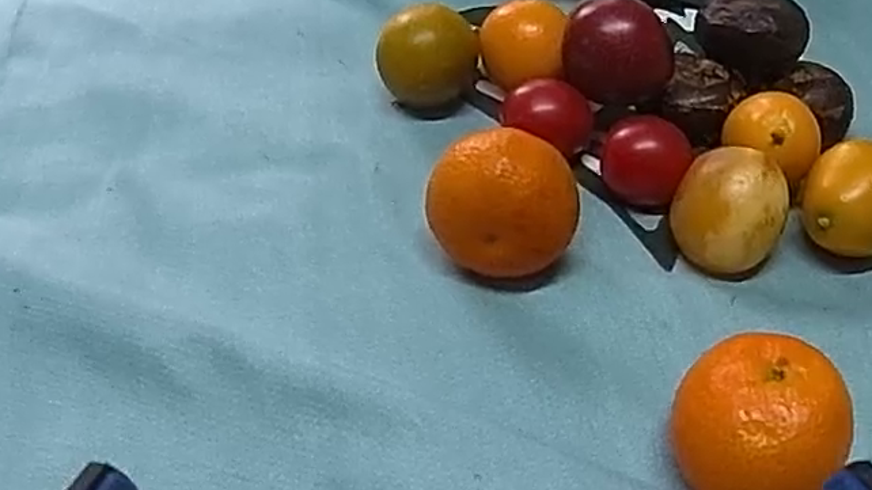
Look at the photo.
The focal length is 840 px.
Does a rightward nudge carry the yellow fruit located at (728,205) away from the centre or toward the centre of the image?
away from the centre

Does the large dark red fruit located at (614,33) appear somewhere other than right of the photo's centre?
no

